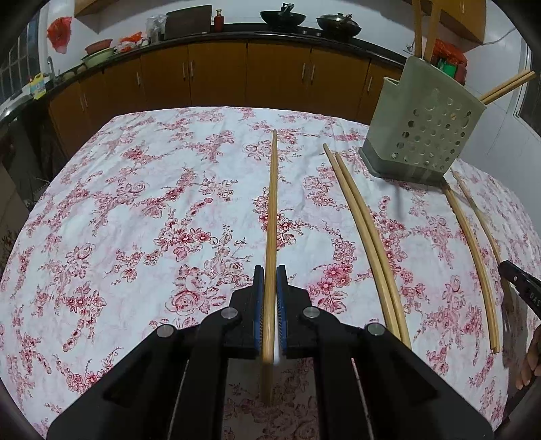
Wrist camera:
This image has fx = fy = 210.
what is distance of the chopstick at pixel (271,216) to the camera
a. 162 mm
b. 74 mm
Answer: a
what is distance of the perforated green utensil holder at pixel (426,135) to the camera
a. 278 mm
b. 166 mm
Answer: b
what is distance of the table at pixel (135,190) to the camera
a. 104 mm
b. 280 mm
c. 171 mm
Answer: c
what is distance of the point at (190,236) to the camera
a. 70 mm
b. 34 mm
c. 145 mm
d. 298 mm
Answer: c
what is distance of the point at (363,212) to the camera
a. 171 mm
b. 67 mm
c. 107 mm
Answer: a
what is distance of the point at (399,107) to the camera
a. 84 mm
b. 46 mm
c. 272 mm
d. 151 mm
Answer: d
